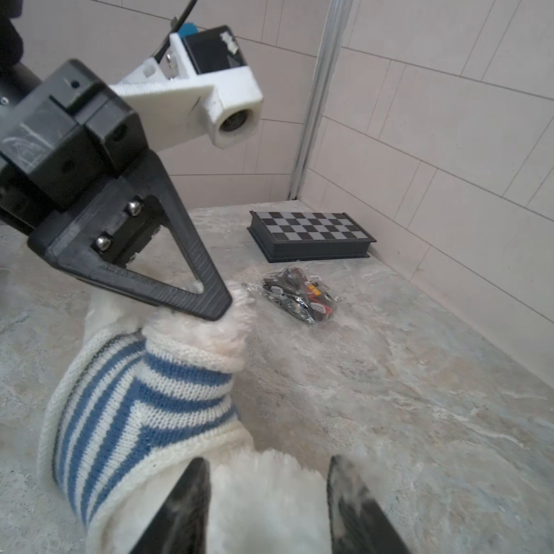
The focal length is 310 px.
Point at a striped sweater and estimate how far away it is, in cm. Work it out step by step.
Position in the image: (140, 411)
Endpoints: (86, 345), (169, 466)
Size in pixels = sqrt((169 - 86)^2 + (466 - 345)^2) = 147 px
Actual size ≈ 7.5 cm
Distance from the camera = focal length * actual size / size in pixels = 310 * 7.5 / 147 = 15.8 cm
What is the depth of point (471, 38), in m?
0.514
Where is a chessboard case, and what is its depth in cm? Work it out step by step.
Position in the image: (293, 236)
Endpoints: (252, 236), (374, 239)
Size in pixels = sqrt((374 - 252)^2 + (239 - 236)^2) = 122 px
Actual size ≈ 25.9 cm
Distance from the camera = focal length * actual size / size in pixels = 310 * 25.9 / 122 = 65.8 cm
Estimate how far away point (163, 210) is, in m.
0.153
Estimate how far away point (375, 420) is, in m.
0.379
